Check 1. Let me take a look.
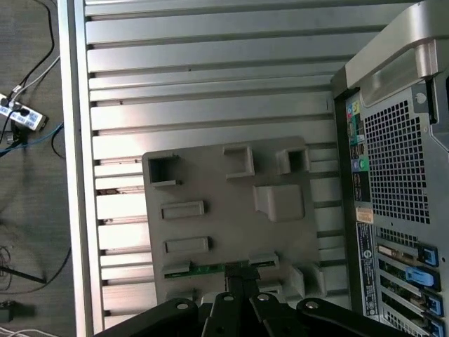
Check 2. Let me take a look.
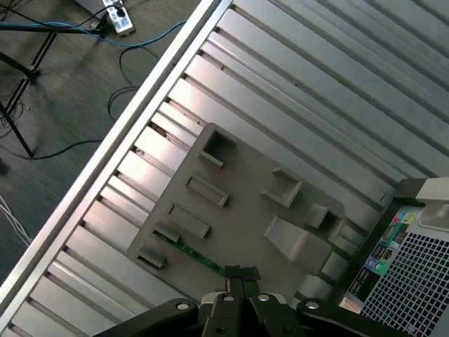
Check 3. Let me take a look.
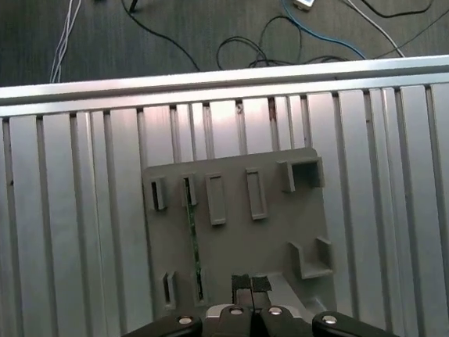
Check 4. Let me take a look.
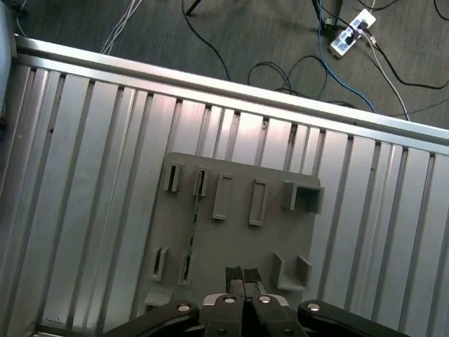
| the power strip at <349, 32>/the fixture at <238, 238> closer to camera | The fixture |
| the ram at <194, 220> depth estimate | 14 inches |
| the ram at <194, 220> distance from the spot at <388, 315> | 12 inches |
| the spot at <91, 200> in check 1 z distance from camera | 14 inches |
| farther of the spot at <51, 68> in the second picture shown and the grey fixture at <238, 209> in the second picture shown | The spot at <51, 68> in the second picture shown |
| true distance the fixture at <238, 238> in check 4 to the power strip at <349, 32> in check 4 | 48 inches |
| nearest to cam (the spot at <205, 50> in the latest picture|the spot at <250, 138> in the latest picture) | The spot at <250, 138> in the latest picture |
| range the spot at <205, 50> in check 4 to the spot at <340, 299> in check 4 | 44 inches |
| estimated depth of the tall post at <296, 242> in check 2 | 9 inches |
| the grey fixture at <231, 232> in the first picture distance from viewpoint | 14 inches |
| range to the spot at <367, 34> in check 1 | 15 inches |
